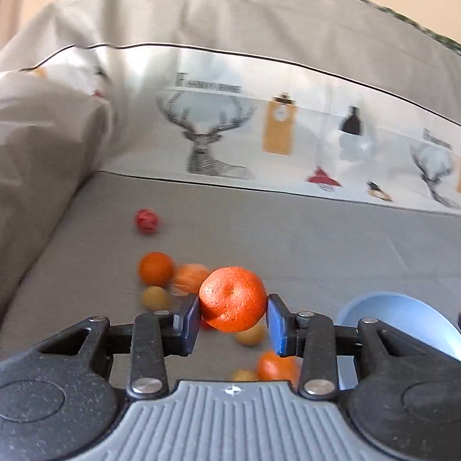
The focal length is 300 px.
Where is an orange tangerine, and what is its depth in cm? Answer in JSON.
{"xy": [232, 297], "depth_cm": 14.1}
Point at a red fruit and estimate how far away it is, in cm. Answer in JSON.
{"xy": [146, 220], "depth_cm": 35.6}
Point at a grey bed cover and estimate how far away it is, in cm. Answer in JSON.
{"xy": [361, 243], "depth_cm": 44.1}
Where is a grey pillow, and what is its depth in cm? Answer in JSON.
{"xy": [7, 156], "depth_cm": 20.2}
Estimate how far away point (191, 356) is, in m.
0.246
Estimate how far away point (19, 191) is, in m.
0.214
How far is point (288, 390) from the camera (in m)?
0.060
